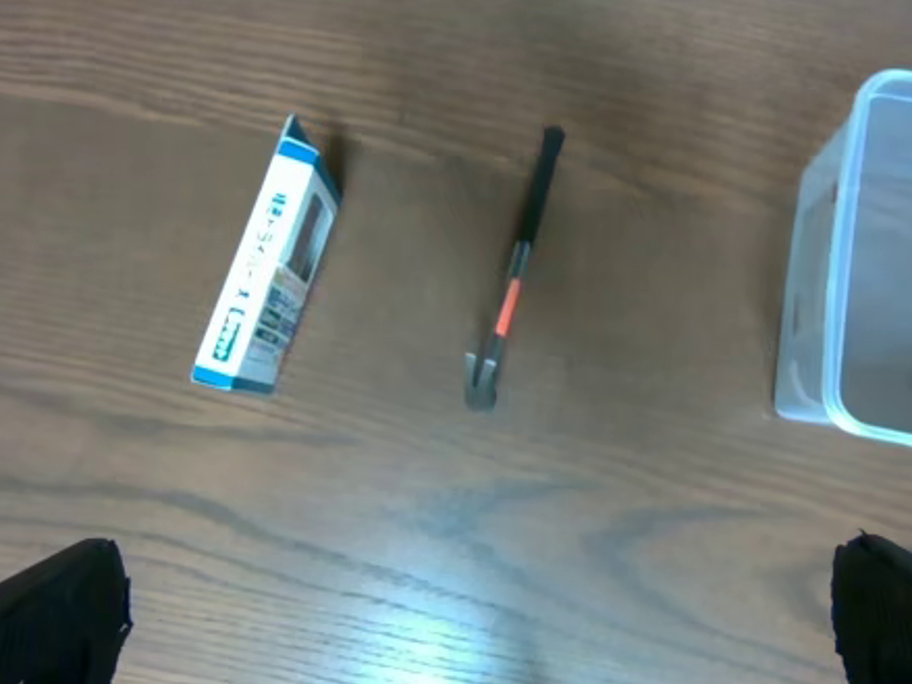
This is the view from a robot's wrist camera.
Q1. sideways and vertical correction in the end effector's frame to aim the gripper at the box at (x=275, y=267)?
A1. 0.114m to the left and 0.050m down

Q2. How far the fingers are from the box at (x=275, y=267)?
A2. 0.283m

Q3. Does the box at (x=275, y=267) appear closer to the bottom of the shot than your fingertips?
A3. no

